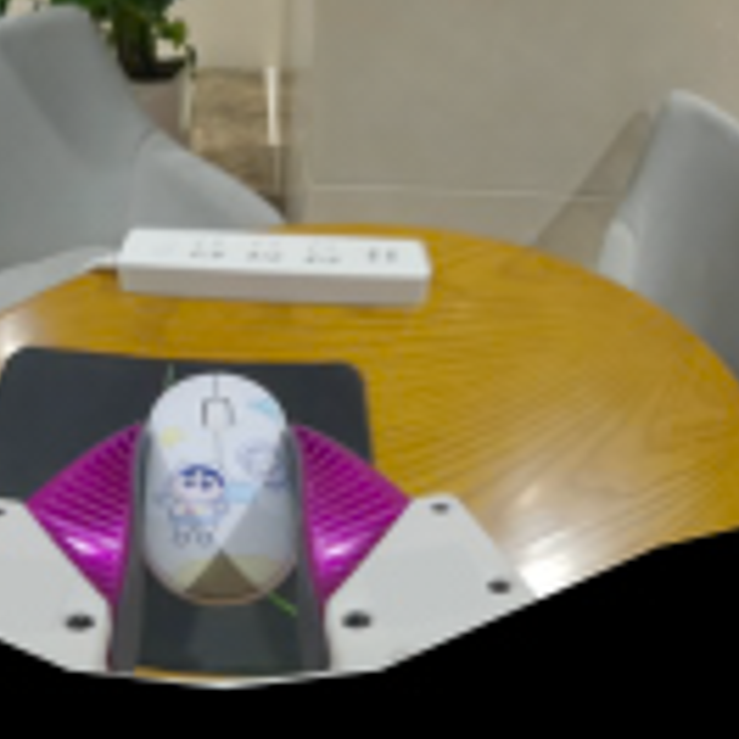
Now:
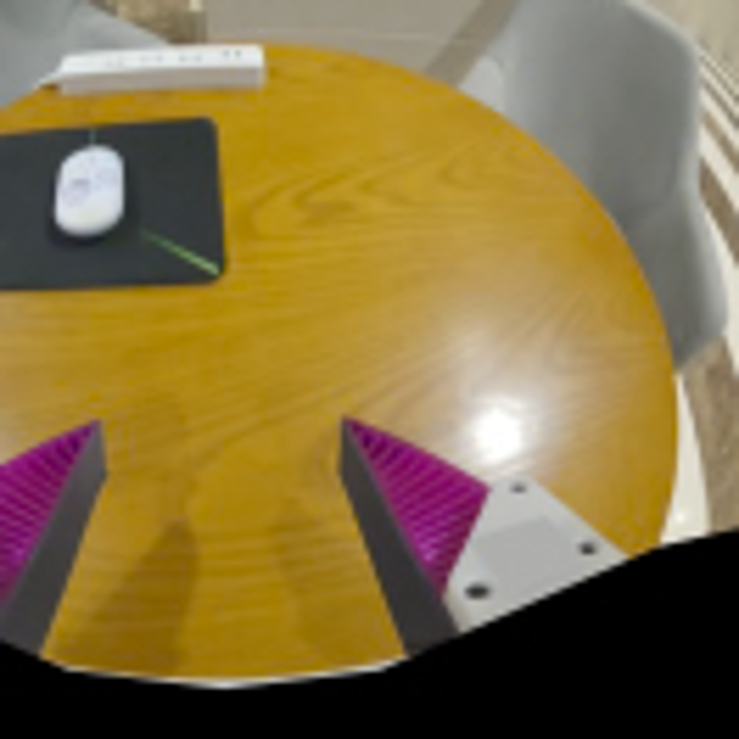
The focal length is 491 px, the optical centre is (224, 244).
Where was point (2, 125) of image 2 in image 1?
[31, 330]
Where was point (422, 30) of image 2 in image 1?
[544, 187]
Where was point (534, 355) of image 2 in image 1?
out of view
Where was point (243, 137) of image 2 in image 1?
[405, 400]
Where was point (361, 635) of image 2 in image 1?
out of view
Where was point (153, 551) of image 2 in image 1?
out of view
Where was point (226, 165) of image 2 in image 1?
[384, 455]
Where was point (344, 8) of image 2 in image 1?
[465, 161]
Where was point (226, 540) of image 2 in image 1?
out of view
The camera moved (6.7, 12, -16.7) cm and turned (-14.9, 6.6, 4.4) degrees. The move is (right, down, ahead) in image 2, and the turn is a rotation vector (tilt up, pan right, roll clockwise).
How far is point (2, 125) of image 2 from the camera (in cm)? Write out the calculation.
In image 1: (31, 330)
Lens distortion: too large to triangulate
Estimated depth ≈ 50.2 cm
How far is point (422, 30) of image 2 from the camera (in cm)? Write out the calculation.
In image 1: (544, 187)
Lens distortion: too large to triangulate
Estimated depth ≈ 99.1 cm
